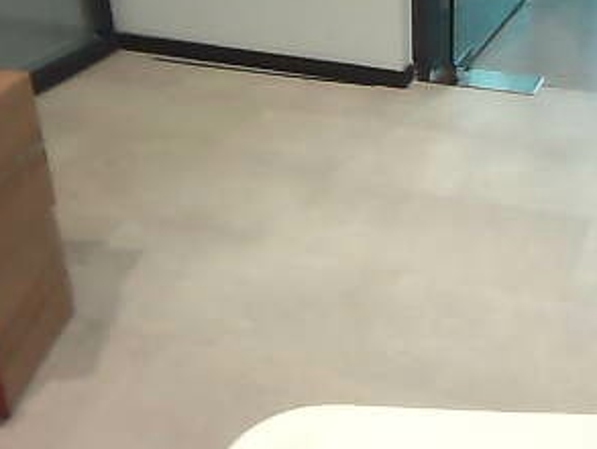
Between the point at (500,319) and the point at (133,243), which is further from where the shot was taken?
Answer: point at (133,243)
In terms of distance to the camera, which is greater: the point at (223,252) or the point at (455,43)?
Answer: point at (455,43)
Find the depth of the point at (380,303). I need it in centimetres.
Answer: 171
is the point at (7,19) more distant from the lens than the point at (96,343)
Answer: Yes.
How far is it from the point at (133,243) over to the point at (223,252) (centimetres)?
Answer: 19
